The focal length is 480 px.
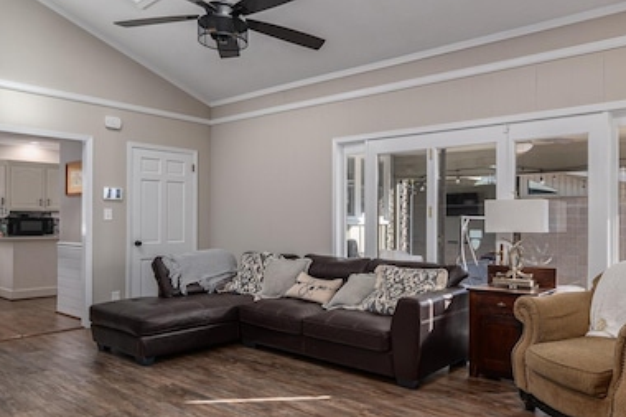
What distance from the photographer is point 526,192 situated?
3.98 m

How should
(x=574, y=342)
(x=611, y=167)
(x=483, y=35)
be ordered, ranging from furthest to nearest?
(x=483, y=35)
(x=611, y=167)
(x=574, y=342)

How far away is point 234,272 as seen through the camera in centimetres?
561

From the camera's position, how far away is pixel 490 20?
3.95 m

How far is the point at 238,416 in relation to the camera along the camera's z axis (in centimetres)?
302

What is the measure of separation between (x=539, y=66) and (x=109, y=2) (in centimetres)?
417

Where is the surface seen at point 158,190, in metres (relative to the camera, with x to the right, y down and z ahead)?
(-1.94, -0.23, 6.30)

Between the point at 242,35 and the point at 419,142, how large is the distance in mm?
2135

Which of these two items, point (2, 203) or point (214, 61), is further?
point (2, 203)

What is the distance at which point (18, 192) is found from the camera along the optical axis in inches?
334

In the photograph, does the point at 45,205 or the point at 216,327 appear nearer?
the point at 216,327

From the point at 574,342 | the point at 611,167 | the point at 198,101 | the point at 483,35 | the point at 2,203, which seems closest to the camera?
the point at 574,342

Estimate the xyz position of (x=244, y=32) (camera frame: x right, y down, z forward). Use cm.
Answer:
(-44, -116, 326)

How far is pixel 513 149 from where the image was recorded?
13.3 ft

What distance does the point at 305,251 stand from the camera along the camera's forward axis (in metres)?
5.60

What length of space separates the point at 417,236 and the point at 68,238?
4.57 meters

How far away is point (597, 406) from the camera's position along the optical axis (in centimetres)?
240

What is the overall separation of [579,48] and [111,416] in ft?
13.8

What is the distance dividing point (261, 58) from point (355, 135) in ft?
4.46

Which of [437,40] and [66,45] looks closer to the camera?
[437,40]

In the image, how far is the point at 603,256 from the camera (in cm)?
352

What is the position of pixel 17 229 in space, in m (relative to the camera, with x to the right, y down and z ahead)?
(-4.59, 0.34, 7.87)

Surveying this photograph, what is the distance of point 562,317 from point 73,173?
5.82 metres
